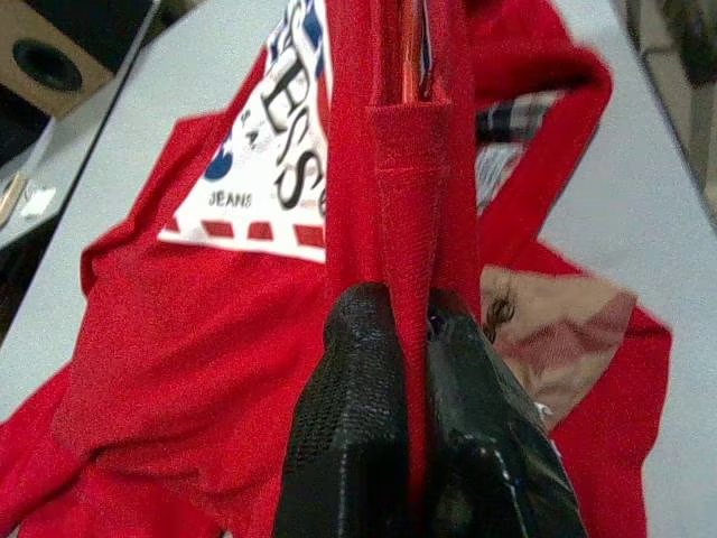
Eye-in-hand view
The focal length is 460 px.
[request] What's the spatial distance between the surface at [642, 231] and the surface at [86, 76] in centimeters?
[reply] around 99.5 cm
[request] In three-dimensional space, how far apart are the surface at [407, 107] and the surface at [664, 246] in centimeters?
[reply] around 17.4 cm
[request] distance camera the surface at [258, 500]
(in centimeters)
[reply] around 21.2 cm
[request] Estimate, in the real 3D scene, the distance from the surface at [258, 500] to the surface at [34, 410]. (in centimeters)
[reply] around 28.6 cm
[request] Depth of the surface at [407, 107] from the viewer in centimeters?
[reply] around 6.9 cm
